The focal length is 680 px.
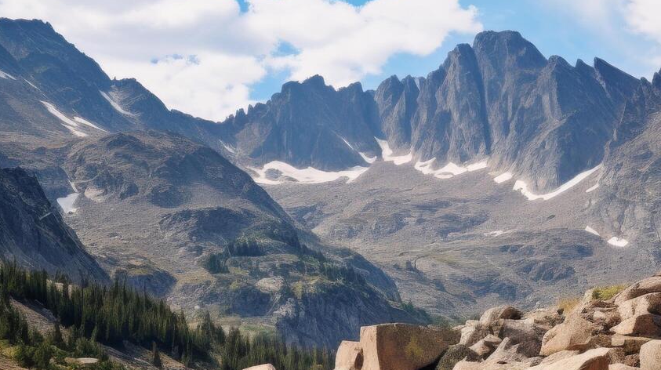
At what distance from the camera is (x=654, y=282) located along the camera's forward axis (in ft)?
96.2

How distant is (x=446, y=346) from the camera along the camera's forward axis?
30982 mm

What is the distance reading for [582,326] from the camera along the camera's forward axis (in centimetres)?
2579

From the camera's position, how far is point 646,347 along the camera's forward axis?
73.0 ft

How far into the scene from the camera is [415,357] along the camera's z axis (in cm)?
3064

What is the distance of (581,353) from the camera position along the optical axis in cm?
2195

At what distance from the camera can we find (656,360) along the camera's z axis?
2153cm

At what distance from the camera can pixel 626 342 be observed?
2452 cm
